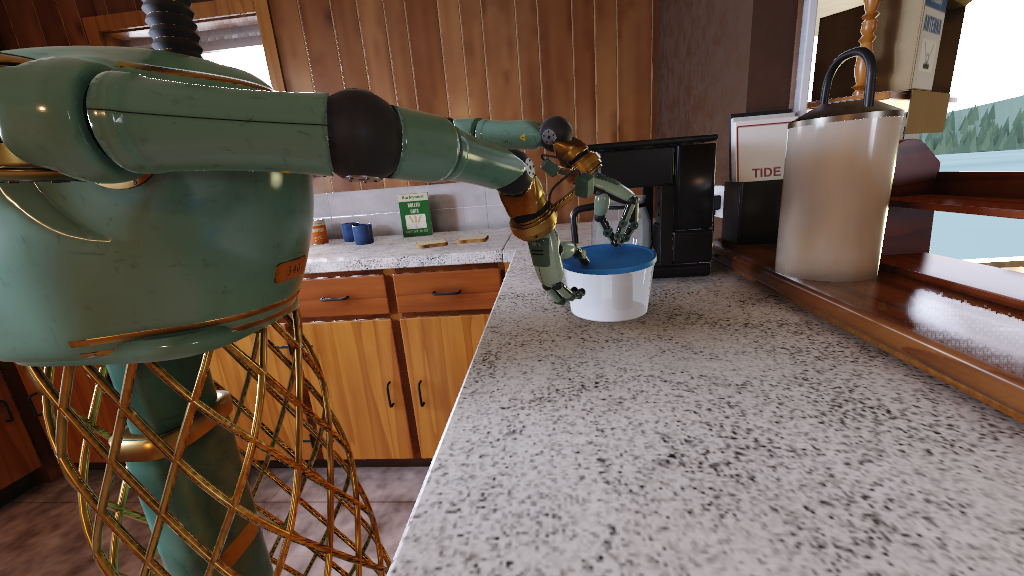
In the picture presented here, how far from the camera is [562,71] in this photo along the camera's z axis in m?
1.731

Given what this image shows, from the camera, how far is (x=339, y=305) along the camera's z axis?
144.8 cm

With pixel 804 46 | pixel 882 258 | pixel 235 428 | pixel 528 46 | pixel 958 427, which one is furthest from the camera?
pixel 528 46

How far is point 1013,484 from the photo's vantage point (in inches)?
11.18

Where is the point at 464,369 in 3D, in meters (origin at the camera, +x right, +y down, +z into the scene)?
(-0.171, 0.294, 1.476)

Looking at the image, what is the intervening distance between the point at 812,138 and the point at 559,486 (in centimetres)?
61.7

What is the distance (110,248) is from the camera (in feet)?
1.239

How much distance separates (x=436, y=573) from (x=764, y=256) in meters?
0.817

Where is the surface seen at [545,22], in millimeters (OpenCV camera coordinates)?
(138, -1093, 1687)

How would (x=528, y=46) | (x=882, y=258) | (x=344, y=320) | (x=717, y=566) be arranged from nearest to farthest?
(x=717, y=566), (x=882, y=258), (x=344, y=320), (x=528, y=46)

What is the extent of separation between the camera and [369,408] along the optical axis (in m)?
1.553

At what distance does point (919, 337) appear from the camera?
426 millimetres

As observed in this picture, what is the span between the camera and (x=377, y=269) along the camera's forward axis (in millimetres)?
1420

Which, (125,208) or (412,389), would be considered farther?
(412,389)

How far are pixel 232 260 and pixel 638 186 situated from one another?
0.684 metres

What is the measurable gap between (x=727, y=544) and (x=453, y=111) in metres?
1.856

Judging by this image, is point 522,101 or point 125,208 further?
point 522,101

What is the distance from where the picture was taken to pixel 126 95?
27.3cm

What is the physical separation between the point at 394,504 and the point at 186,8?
1.553 meters

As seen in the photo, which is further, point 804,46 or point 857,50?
point 804,46

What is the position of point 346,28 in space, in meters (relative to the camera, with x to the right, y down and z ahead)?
(-0.708, -1.110, 1.753)

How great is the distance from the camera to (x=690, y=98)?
134.8 centimetres

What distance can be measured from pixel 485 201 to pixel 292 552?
1.510 metres
